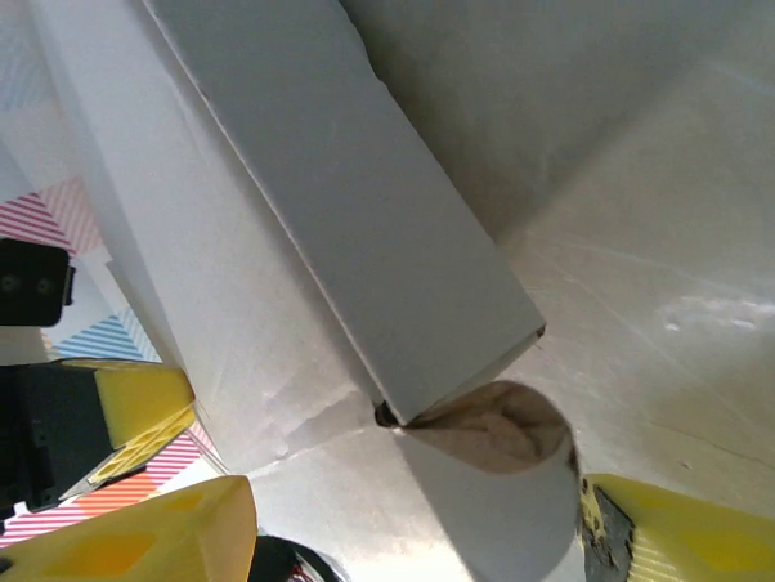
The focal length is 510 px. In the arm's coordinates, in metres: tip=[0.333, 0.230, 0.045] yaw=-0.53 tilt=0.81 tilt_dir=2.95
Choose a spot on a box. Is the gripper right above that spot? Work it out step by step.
Box: at (359, 231)
Going straight down, the gripper lands at: (522, 396)
Offset right in the picture ≈ -0.017 m
Offset up in the picture ≈ 0.047 m
Picture right, in the arm's axes = (cos(yaw), sin(yaw)) = (cos(-0.53), sin(-0.53)) = (0.863, -0.506)
Picture up, in the arm's axes = (-sin(yaw), cos(yaw)) = (0.506, 0.863)
Move = offset right × picture right + offset up × picture up = -0.017 × (0.863, -0.506) + 0.047 × (0.506, 0.863) = (0.009, 0.049) m
Target = tip + move = (0.333, 0.230) + (0.009, 0.049) = (0.342, 0.279) m
Distance to move = √(0.009² + 0.049²) = 0.050 m
Lined up (within 0.02 m)? 0.050 ≥ 0.02, so no
